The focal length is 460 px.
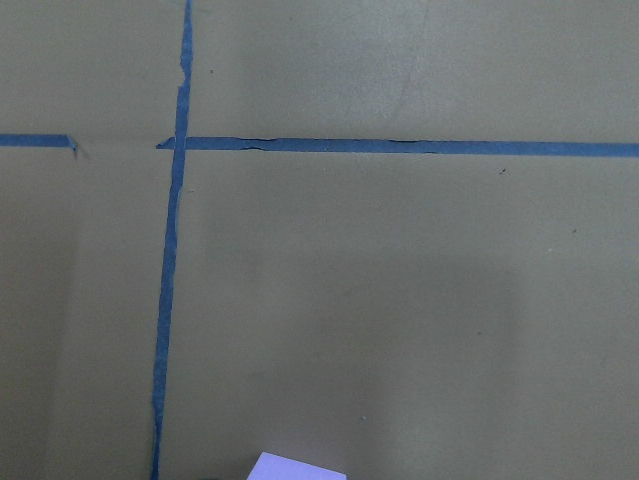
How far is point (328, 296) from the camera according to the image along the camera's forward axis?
13.20 inches

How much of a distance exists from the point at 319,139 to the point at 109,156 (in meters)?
0.16

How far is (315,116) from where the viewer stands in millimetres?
351

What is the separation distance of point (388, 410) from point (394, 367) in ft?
0.10

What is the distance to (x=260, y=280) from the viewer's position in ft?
1.11

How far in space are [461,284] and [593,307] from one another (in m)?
0.09

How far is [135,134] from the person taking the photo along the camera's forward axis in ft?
1.18

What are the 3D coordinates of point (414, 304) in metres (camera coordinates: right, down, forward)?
(0.067, 0.047, 0.331)

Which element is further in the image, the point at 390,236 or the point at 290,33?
the point at 290,33

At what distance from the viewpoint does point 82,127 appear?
36.3cm

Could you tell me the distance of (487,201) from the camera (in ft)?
1.10

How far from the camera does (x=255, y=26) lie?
362mm

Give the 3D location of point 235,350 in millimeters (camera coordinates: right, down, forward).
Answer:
(-62, 81, 336)

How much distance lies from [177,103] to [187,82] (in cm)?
1.8

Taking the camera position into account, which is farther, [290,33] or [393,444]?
[290,33]

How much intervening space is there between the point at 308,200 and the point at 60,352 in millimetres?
217

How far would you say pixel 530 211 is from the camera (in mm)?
332

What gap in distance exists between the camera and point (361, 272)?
33.6 centimetres

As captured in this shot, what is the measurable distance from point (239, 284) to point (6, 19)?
0.968 feet

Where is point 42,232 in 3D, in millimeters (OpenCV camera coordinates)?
(-215, -5, 356)
